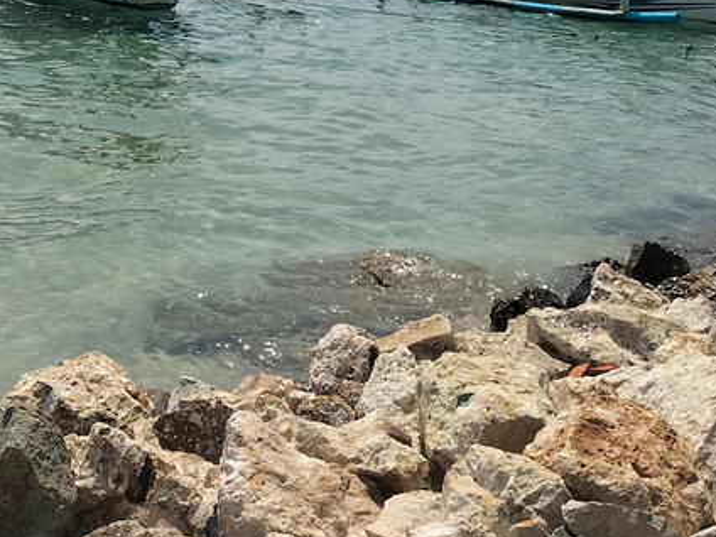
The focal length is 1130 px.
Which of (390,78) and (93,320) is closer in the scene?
(93,320)

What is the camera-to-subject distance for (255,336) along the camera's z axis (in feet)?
23.8

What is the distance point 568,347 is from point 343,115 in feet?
25.8

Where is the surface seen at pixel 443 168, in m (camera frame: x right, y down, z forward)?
(0.89, -1.05, 11.89)

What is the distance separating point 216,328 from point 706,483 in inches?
146

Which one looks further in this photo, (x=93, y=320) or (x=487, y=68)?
(x=487, y=68)

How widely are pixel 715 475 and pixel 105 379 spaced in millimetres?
2799

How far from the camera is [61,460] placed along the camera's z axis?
13.7ft

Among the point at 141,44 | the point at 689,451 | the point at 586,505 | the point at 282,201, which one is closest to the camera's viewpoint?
the point at 586,505

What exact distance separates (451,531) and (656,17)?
21.7m

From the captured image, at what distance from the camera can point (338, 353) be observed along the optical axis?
6367 millimetres

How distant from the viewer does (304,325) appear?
7.56m

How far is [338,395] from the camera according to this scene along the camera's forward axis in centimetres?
614

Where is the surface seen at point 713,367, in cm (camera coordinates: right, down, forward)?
(160, 45, 518)

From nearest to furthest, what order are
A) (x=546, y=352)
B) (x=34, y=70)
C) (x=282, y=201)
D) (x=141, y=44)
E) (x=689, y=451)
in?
1. (x=689, y=451)
2. (x=546, y=352)
3. (x=282, y=201)
4. (x=34, y=70)
5. (x=141, y=44)

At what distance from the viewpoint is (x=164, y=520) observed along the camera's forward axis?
170 inches

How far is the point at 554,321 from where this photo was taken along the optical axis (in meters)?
6.84

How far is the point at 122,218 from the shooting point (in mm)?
9273

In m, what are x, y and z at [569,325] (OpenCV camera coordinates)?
(1.28, 0.34, 6.90)

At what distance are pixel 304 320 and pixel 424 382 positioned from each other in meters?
2.46

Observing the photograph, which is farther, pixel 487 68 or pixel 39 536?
pixel 487 68

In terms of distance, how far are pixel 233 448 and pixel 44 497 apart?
74 cm

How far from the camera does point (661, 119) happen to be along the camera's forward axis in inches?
612
